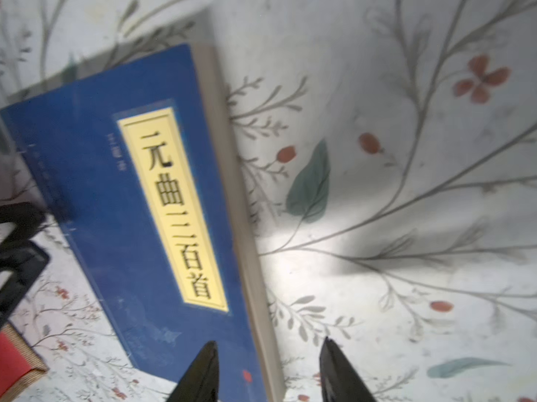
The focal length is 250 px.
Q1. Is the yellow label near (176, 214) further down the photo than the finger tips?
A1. no

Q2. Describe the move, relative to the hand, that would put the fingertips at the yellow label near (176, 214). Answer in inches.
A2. 1.8 inches to the left, 1.5 inches up, 1.5 inches forward

